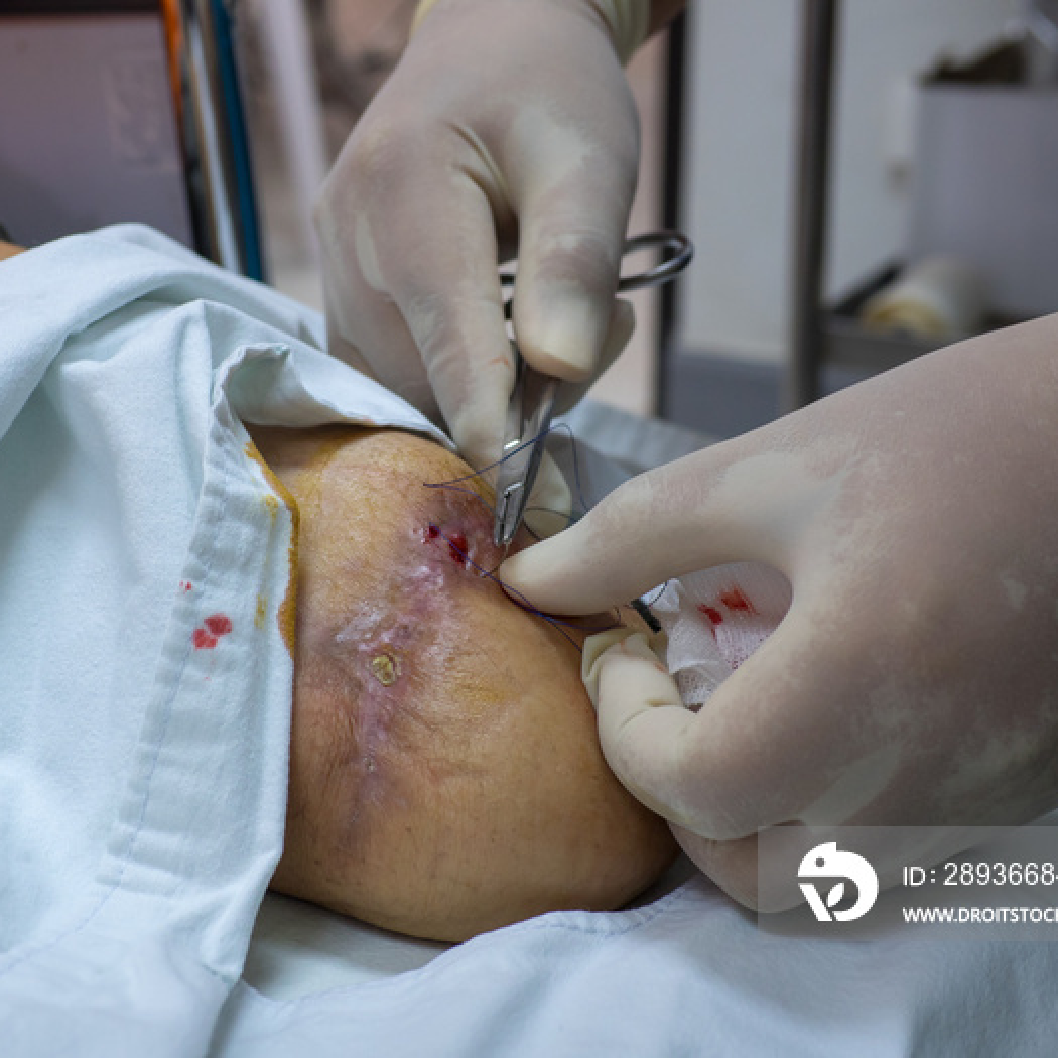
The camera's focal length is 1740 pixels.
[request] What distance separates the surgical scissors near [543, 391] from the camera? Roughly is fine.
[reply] ~54 centimetres.
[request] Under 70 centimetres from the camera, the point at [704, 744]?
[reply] Yes.
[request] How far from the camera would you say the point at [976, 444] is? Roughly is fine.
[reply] ~42 centimetres.
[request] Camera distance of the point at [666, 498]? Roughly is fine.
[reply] ~46 centimetres.
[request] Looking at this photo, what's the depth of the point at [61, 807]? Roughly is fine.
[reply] ~47 centimetres.
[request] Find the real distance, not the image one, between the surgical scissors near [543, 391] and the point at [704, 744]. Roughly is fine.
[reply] ~15 centimetres.
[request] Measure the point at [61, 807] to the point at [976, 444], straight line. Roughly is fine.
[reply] ~25 centimetres.
